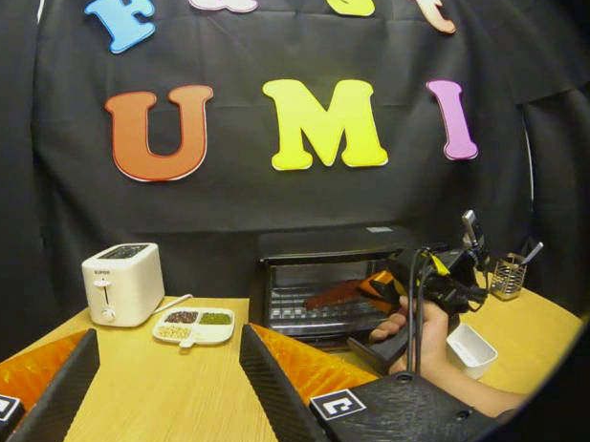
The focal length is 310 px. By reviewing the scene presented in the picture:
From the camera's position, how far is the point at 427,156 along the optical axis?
822 mm

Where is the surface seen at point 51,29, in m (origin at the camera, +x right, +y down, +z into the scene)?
(-0.639, -0.662, 0.507)

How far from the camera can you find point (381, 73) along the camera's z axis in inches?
32.18

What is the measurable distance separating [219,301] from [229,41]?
0.786 meters

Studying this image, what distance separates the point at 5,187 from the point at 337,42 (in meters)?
1.030

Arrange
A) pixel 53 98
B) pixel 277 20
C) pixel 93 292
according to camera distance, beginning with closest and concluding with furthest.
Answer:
pixel 93 292 → pixel 53 98 → pixel 277 20

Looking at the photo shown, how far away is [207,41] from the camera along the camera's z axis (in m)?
0.697

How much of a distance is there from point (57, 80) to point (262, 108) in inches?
22.36

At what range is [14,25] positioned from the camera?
38.4cm

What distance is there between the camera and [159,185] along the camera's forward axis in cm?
69.2

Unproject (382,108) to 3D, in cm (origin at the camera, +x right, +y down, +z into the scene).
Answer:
(28.5, -35.1, 82.2)

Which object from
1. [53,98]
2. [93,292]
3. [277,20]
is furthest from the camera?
[277,20]

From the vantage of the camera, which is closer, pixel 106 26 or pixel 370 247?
pixel 370 247

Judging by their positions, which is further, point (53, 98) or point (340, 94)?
point (340, 94)

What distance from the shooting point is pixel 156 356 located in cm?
40.7

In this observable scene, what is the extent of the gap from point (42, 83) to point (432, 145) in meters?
1.122

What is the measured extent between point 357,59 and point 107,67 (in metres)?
0.742

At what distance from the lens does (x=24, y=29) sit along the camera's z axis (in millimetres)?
419

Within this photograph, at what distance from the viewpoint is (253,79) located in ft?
2.423

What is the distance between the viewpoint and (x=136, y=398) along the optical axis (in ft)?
0.979

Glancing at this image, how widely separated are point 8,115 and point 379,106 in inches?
39.30

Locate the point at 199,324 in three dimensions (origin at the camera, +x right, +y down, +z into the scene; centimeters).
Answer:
(-16.0, 21.7, 51.2)
